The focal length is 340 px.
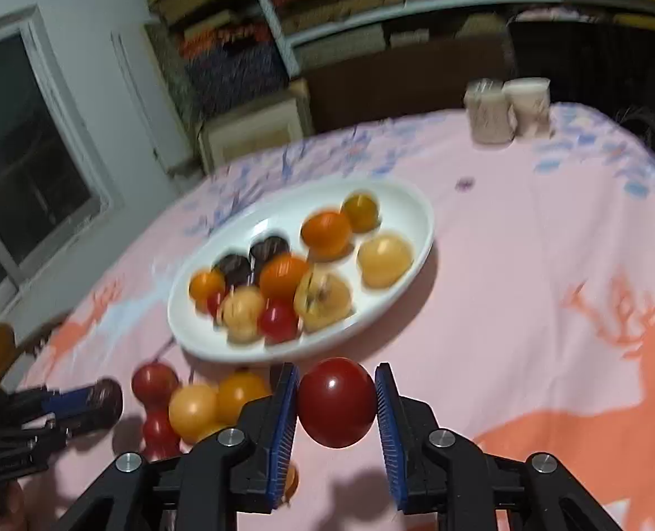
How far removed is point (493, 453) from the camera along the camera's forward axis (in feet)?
0.45

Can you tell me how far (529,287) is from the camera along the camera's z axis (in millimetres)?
215

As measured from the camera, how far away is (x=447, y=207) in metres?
0.34

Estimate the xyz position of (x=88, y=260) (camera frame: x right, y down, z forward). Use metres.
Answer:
(-1.010, -0.039, 1.201)

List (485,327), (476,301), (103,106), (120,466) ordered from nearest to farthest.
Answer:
(120,466) < (485,327) < (476,301) < (103,106)

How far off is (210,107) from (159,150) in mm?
380

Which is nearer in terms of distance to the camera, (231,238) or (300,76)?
(231,238)

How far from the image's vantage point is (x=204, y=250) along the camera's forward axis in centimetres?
37.3

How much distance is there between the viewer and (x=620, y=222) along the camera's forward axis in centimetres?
21.8

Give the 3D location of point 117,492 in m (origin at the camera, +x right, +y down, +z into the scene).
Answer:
(-0.046, 0.048, 0.052)

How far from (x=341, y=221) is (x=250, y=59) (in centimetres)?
152.8

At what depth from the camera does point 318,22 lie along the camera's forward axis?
116.0 cm

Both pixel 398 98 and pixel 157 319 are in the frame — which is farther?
pixel 398 98

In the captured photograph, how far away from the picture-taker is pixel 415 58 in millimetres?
1126

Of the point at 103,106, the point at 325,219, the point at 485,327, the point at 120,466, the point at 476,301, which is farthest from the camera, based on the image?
the point at 103,106

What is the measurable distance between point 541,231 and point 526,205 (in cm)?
5.2

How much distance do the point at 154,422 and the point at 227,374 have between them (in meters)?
0.07

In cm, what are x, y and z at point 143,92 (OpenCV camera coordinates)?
(-90.0, -86.2, 135.2)

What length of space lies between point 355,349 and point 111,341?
0.995ft

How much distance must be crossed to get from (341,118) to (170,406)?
1372 mm

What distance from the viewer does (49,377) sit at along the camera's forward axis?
0.33 meters

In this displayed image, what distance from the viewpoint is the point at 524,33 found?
0.84 meters
